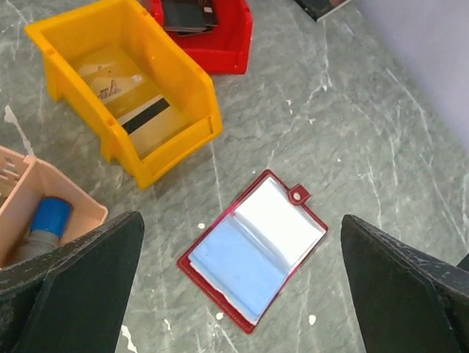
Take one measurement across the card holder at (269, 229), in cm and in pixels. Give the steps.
Actual size ~ 10.3 cm
Edges: (223, 211), (290, 276)
Size in pixels = sqrt((290 - 223)**2 + (276 - 211)**2) = 93 px
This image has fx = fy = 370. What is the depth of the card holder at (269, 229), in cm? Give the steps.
Distance from the camera = focal length * actual size / size in pixels = 370 * 10.3 / 93 = 41.0 cm
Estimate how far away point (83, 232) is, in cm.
35.9
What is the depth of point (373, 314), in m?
0.120
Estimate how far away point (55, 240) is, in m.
0.328
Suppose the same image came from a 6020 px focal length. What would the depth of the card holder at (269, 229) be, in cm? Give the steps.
Distance from the camera = focal length * actual size / size in pixels = 6020 * 10.3 / 93 = 666.7 cm
